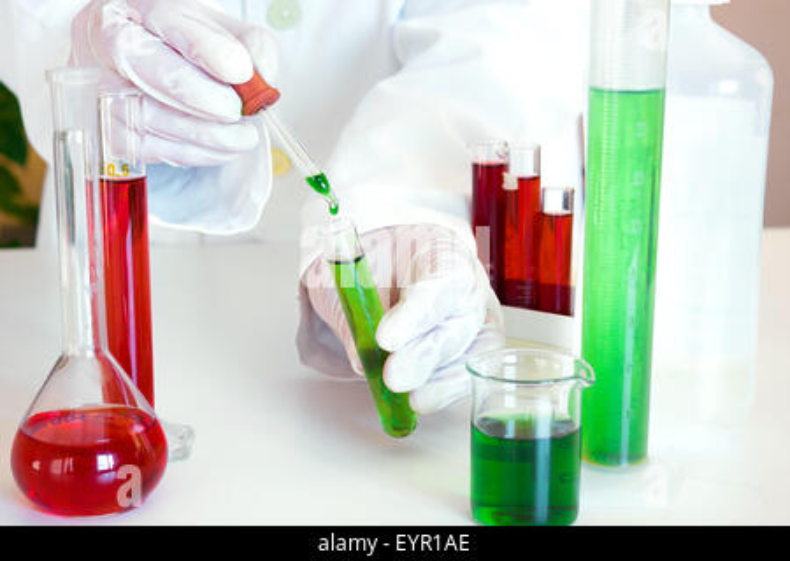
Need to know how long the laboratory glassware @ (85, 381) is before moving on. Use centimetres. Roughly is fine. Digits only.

23

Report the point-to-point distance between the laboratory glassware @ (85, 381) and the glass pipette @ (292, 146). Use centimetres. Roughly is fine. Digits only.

18

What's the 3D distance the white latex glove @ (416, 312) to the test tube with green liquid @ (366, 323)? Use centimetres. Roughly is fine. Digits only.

3

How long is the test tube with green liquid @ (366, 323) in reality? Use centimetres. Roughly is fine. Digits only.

13

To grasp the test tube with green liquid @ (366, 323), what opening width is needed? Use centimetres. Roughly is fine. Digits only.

2

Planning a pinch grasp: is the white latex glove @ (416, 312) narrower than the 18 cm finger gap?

yes

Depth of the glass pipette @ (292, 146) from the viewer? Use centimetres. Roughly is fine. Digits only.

93

